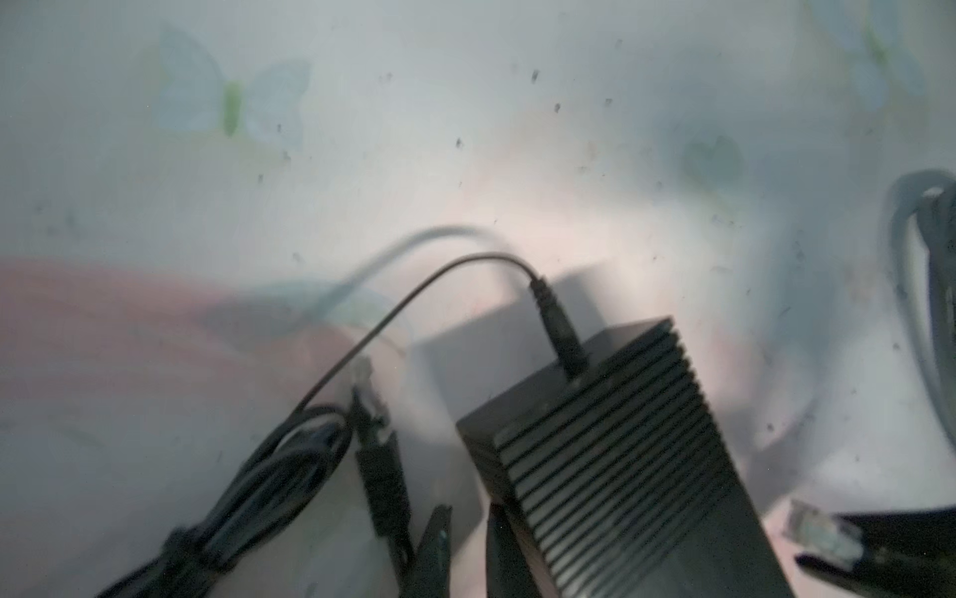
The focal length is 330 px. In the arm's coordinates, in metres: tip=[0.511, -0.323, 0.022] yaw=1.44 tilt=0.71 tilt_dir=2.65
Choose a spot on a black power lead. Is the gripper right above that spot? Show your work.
Black power lead: at (559, 331)
Where the gripper would land: (453, 511)
Error right in the picture: about 0.026 m
Error up in the picture: about 0.049 m
Picture right, in the arm's axes = (cos(yaw), sin(yaw)) = (cos(1.44), sin(1.44)) = (0.130, 0.991)
Picture up, in the arm's axes = (-sin(yaw), cos(yaw)) = (-0.991, 0.130)
Move = error right * picture right + error up * picture up = 0.026 * (0.130, 0.991) + 0.049 * (-0.991, 0.130) = (-0.045, 0.032) m
Goal = tip + move = (0.511, -0.323) + (-0.045, 0.032) = (0.466, -0.291) m
Distance to move = sqrt((-0.045)^2 + 0.032^2) = 0.055 m
Lined up (within 0.02 m)? 0.055 >= 0.02, so no
